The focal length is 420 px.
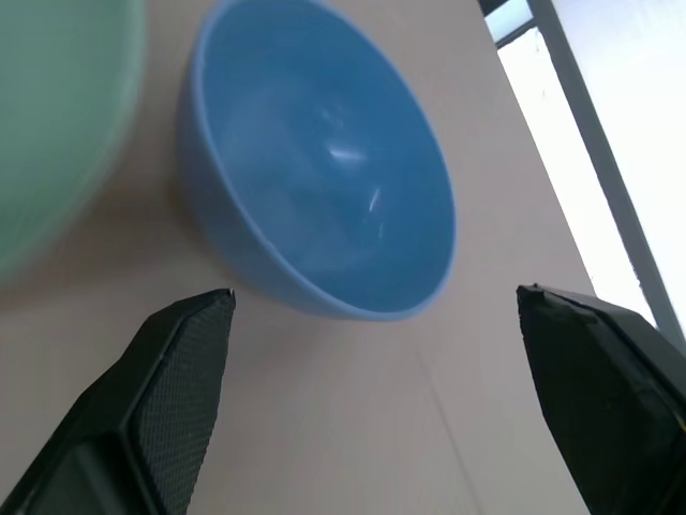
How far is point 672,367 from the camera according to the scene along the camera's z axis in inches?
2.42

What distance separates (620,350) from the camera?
0.07 meters

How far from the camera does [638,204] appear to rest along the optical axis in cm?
73.3

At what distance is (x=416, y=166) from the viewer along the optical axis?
23.8cm

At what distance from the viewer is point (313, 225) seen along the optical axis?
0.22 m

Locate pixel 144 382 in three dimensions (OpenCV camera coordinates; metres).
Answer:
(-0.028, 0.018, 0.061)

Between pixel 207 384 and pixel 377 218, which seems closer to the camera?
pixel 207 384

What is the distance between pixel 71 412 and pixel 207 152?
0.268 ft

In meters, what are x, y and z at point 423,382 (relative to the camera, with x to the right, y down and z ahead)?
(0.054, 0.078, 0.263)

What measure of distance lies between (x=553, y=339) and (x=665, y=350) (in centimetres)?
2.0

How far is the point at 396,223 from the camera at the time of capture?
0.24 metres

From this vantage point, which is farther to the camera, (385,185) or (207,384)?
(385,185)

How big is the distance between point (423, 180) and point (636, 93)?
0.69m

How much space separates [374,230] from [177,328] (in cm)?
17.3

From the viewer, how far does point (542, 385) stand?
8.8cm

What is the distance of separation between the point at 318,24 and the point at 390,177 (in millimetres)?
87

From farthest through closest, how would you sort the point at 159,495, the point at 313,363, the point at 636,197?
the point at 636,197, the point at 313,363, the point at 159,495

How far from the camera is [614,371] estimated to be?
0.06 metres

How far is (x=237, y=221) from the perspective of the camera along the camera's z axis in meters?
0.13

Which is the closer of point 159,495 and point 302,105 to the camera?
point 159,495

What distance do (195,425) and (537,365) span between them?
0.232 feet

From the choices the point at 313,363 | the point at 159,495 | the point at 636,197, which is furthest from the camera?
the point at 636,197

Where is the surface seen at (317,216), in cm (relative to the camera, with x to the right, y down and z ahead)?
(-1.1, -2.2, 22.5)
